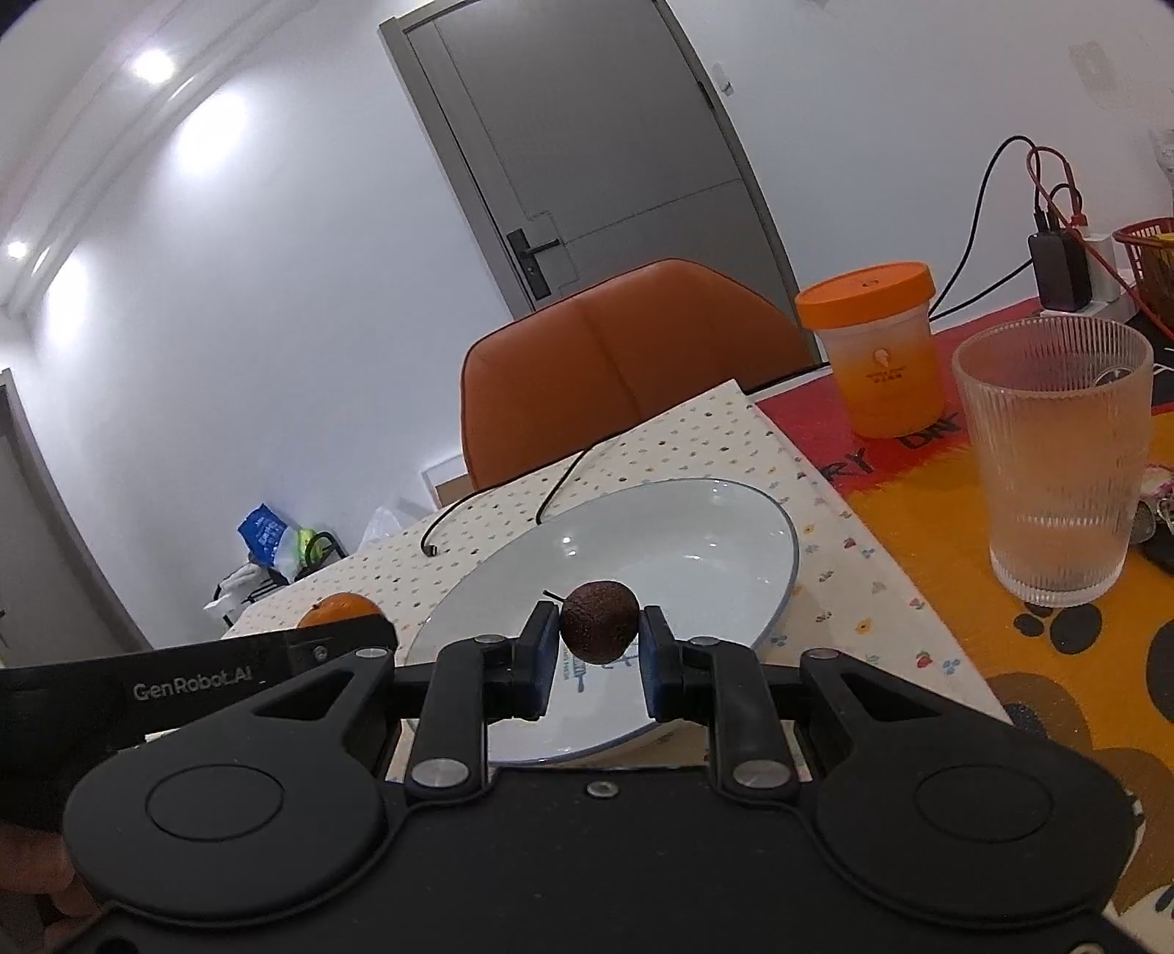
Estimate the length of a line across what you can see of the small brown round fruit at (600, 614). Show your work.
Physical size ≈ 2.2 cm
Edge pixels: (600, 580), (600, 665)
Apparent size = 665 - 580 = 85 px
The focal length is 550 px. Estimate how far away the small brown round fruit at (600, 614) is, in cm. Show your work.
Distance = focal length · physical size / apparent size = 550 · 2.2 / 85 = 14.2 cm
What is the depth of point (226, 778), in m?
0.046
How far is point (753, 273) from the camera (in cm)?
161.4
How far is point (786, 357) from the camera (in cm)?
69.1
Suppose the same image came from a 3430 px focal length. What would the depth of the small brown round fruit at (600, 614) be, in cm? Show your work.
Distance = focal length · physical size / apparent size = 3430 · 2.2 / 85 = 88.8 cm
